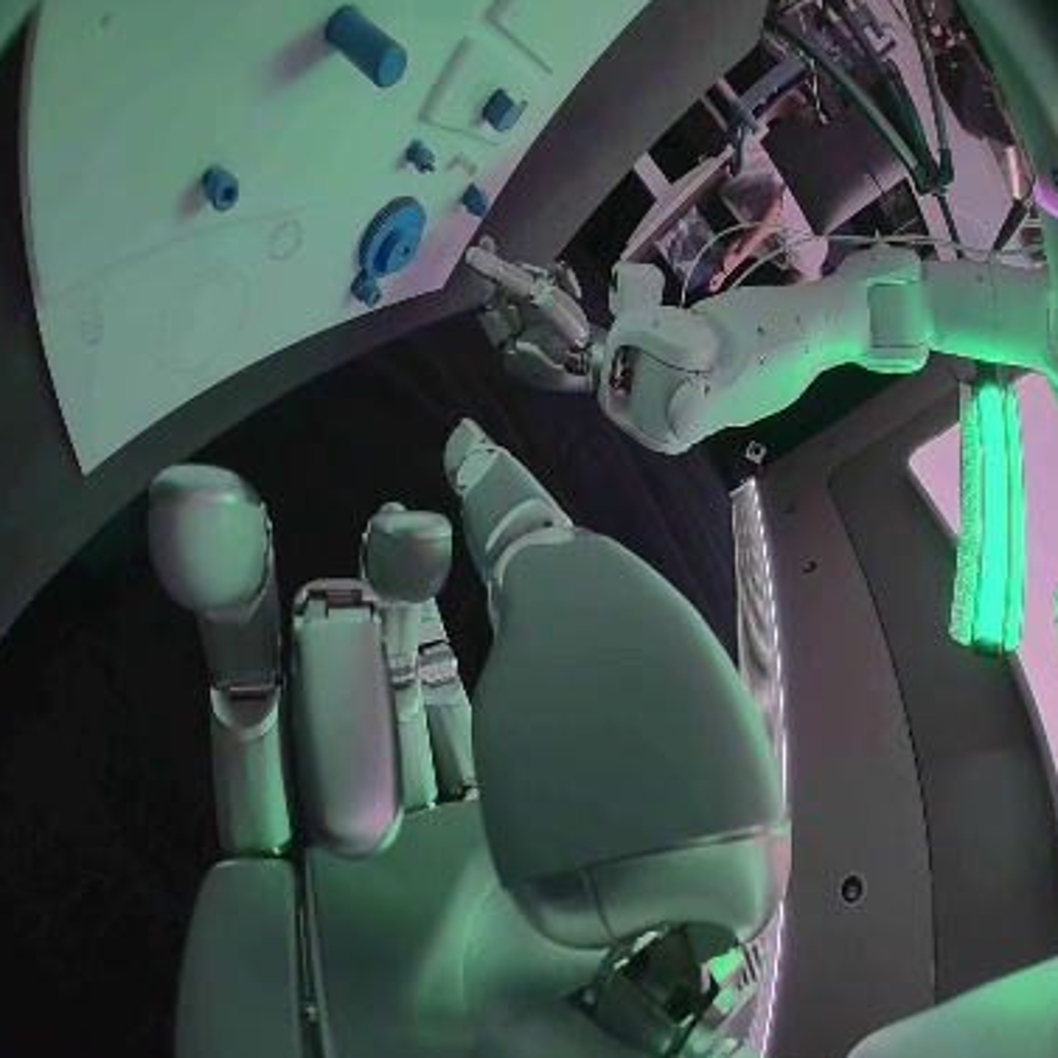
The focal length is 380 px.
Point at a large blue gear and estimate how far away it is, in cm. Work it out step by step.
Position in the image: (388, 242)
Endpoints: (373, 275), (411, 200)
Size in the image = √((411 - 373)² + (275 - 200)²) = 84 px
True size ≈ 5.4 cm
Depth = focal length · true size / size in the image = 380 · 5.4 / 84 = 24.4 cm
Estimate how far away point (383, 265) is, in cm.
24.3
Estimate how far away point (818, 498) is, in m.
1.748
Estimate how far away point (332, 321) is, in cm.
27.0
